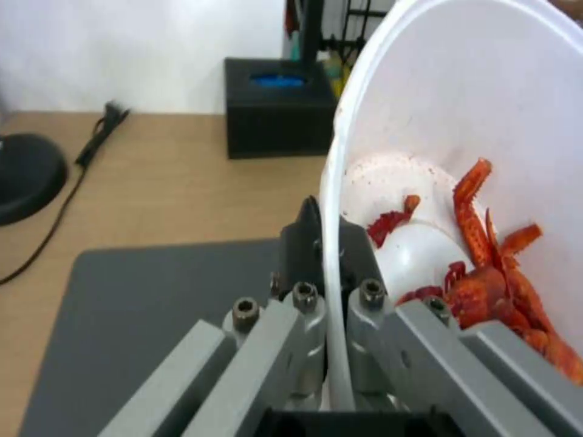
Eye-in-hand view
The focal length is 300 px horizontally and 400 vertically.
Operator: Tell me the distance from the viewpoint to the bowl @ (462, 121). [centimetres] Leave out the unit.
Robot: 21.1
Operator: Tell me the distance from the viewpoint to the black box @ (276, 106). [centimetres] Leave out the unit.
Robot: 53.0
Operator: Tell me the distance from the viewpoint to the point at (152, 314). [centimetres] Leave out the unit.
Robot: 39.4
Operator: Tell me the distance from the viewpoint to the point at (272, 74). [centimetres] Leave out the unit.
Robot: 59.2
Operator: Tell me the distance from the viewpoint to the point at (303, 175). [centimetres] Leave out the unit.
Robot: 58.4
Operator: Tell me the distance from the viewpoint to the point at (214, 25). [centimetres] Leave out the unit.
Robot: 54.1
